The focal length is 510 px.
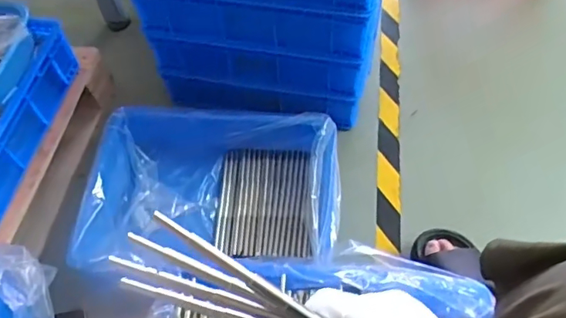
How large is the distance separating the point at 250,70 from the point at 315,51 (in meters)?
0.140

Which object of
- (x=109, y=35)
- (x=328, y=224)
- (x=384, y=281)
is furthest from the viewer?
(x=109, y=35)

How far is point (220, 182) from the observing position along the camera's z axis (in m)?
0.988

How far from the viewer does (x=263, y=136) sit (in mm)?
987

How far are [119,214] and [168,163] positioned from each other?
0.137m

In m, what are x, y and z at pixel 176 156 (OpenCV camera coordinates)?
(-0.209, -0.005, 1.003)

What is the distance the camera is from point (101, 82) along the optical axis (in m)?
1.082

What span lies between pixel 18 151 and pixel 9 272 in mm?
358

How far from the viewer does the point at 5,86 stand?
82.6cm

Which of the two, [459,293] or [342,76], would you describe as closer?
[459,293]

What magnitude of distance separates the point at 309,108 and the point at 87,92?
46.9 cm

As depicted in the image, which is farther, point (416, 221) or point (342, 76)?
point (416, 221)

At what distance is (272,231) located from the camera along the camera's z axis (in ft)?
2.995

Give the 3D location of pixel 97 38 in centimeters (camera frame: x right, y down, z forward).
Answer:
(-45.2, -29.2, 124.3)

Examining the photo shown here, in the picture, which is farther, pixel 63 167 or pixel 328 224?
pixel 63 167

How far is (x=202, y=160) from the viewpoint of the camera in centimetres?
101.9

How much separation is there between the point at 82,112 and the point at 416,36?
3.278 ft

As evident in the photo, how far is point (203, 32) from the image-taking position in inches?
36.20

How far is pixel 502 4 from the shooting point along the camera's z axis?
146.2cm

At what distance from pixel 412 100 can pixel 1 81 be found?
3.795 feet

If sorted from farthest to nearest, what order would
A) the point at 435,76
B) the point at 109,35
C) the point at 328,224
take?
the point at 435,76, the point at 109,35, the point at 328,224

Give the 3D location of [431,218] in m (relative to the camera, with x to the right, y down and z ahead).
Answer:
(0.462, 0.184, 1.588)

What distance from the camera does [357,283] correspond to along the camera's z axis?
63.8 cm
